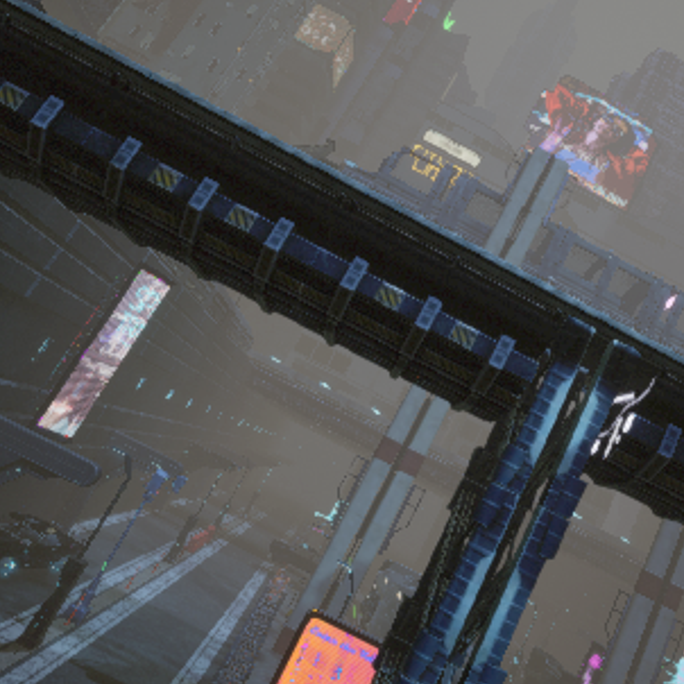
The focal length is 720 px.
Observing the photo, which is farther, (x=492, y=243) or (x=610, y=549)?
(x=610, y=549)

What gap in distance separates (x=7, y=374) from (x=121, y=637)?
9.71m

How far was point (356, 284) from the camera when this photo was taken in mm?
11632

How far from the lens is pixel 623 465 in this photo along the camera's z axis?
1178cm

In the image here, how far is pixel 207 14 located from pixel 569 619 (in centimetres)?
6849

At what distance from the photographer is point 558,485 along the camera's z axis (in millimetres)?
11203

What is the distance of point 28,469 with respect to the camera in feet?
79.7

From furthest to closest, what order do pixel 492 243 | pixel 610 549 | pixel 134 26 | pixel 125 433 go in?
pixel 134 26 > pixel 610 549 > pixel 125 433 > pixel 492 243

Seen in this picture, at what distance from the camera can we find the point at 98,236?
24.4 meters

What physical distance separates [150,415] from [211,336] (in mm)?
5543

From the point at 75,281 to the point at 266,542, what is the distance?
138 ft

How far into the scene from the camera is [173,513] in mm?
55433

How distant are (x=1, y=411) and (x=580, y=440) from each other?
19928mm

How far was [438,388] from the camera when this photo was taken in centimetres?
1269

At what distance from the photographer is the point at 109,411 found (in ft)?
113

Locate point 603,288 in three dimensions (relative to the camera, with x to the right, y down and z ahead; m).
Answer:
(14.00, -2.84, 36.72)

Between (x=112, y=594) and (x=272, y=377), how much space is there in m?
31.4

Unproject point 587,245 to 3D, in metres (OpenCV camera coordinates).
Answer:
(13.31, -5.21, 37.19)

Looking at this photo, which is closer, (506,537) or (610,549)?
(506,537)

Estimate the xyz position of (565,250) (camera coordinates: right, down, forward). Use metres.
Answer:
(11.98, -4.92, 37.03)

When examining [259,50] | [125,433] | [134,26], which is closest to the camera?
[125,433]

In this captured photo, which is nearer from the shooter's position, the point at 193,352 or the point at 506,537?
the point at 506,537

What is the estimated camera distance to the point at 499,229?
36.1m
